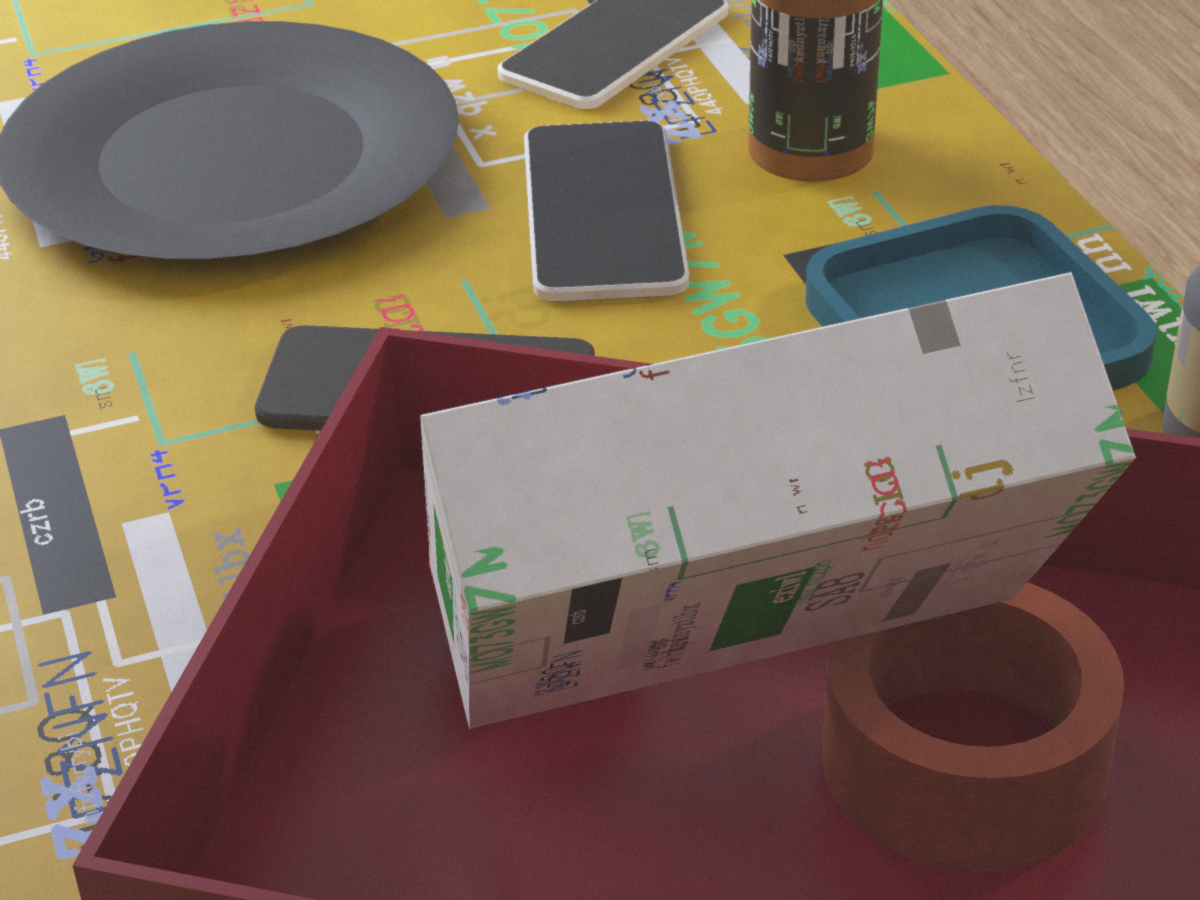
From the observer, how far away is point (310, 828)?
2.655 feet

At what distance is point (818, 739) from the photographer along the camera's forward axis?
83.8cm

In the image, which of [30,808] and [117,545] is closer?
[30,808]

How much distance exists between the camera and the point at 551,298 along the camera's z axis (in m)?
1.069

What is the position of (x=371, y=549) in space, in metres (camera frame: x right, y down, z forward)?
(-0.095, 0.041, 0.929)

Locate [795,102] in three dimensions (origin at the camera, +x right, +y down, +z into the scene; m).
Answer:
(0.099, -0.175, 1.124)

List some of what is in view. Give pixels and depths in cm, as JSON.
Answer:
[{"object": "phone", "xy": [603, 212], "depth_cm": 111.8}]

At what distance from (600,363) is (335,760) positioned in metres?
0.195

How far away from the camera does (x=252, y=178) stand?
1158 millimetres

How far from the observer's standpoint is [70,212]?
1.119m

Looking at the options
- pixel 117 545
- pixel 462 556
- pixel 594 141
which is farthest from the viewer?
pixel 594 141

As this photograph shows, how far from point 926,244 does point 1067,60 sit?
1712mm

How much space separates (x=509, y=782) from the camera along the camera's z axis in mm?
825

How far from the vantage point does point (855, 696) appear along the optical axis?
788mm

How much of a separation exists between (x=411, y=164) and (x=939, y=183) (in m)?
0.272

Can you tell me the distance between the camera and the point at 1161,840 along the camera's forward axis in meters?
0.796

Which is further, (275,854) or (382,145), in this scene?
(382,145)

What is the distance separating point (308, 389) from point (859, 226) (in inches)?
11.68
